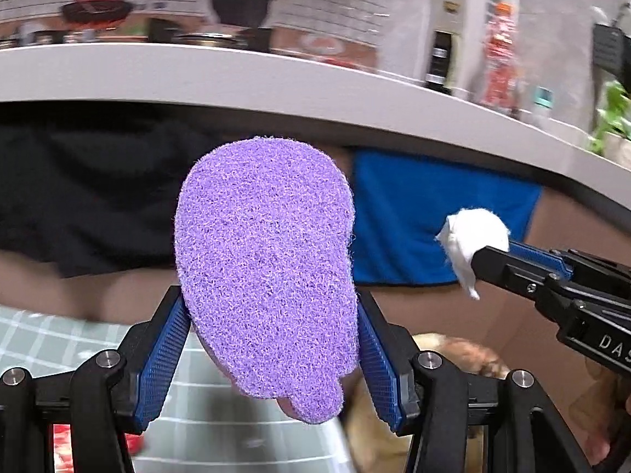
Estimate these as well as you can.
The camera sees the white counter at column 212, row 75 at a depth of twenty-seven centimetres.
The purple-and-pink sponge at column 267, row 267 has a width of six centimetres.
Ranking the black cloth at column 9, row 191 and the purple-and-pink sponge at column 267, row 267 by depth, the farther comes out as the black cloth.
